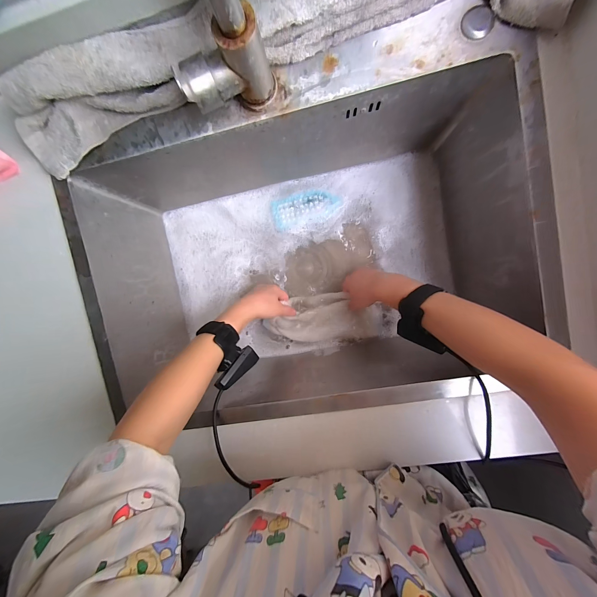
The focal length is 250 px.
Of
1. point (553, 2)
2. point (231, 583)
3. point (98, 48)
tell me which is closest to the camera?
point (231, 583)

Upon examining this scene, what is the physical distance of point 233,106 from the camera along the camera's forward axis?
30.5cm

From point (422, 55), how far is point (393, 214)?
0.22 metres

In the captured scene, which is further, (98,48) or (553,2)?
(98,48)

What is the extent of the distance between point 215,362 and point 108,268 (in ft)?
0.73

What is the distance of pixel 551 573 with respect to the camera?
0.15 m

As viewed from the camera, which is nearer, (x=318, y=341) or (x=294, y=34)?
(x=294, y=34)

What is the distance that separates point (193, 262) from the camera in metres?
0.52

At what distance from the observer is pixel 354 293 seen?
42.6 centimetres

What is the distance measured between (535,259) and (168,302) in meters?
0.56

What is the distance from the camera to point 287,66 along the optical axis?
29.2cm

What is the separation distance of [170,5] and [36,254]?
3.758 ft

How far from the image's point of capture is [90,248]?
0.35m

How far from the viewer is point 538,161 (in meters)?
0.27

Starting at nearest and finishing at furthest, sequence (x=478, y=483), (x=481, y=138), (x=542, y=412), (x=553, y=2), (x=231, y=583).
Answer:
(x=231, y=583) < (x=542, y=412) < (x=553, y=2) < (x=481, y=138) < (x=478, y=483)

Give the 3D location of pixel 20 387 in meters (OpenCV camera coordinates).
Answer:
(-1.256, 0.403, 1.136)

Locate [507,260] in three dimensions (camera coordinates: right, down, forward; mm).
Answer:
(275, -51, 331)

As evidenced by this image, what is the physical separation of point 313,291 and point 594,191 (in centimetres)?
38.5

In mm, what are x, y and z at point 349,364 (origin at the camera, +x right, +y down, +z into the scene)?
(85, 110, 421)

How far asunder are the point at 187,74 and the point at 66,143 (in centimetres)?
21.2

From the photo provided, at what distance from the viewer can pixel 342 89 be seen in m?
0.29

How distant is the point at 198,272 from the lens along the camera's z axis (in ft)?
1.72

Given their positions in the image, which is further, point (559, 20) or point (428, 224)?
point (428, 224)
